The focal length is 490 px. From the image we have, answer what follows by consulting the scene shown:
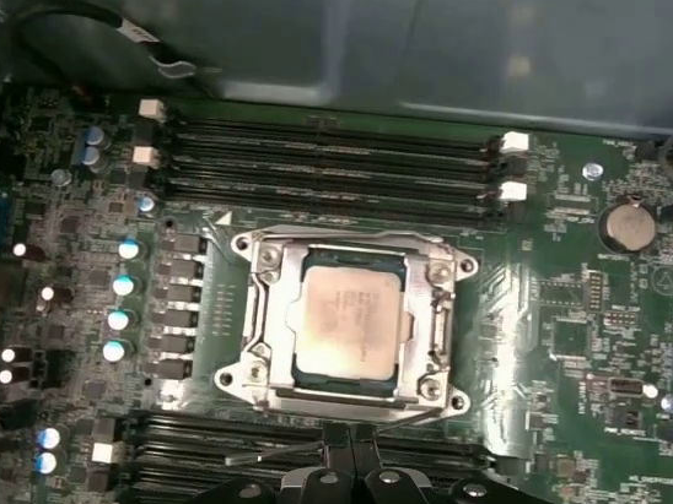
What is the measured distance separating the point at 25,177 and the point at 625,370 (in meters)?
0.266

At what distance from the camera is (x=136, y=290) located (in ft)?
0.642

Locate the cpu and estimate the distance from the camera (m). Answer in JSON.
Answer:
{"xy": [343, 316], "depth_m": 0.193}

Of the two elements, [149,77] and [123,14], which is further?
[149,77]

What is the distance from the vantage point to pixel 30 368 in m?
0.192

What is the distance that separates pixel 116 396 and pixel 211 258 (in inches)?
2.68

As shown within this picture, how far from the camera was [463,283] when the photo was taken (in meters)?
0.205

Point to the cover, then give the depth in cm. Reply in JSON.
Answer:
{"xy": [429, 316], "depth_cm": 19.6}

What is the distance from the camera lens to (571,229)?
20.9 cm

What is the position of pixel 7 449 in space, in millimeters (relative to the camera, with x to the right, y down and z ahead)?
(-131, 79, 187)

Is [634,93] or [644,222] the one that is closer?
[634,93]

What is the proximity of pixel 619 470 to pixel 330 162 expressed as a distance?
171mm

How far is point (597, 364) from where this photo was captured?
0.663 feet

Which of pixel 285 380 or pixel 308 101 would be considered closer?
pixel 285 380

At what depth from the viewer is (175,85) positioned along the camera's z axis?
205 millimetres

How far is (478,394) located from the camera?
0.199 meters

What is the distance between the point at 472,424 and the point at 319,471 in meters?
0.104

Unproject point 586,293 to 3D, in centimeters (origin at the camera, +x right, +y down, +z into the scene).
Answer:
(10.4, 1.7, 20.6)

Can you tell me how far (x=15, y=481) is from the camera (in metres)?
0.187
